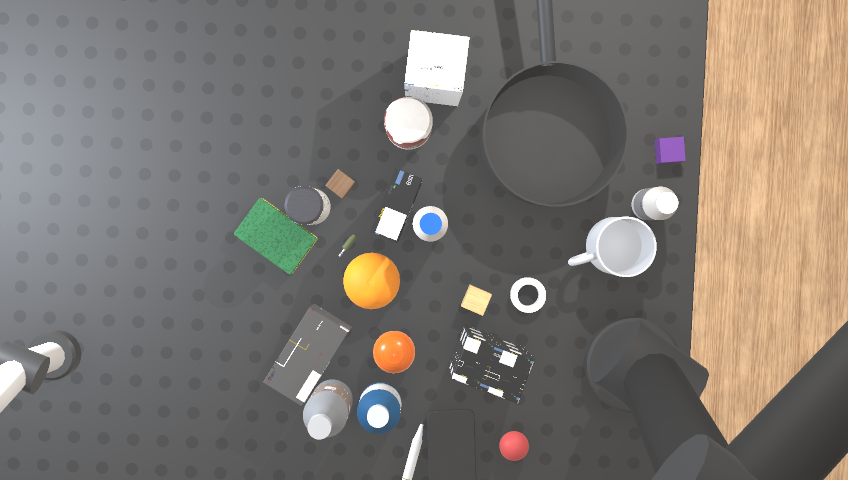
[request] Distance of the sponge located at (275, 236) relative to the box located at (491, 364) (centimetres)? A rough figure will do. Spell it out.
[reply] Thirty-seven centimetres
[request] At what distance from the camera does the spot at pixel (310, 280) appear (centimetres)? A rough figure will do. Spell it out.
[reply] One hundred sixty-nine centimetres
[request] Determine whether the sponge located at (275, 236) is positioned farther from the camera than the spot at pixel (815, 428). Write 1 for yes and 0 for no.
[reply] 1
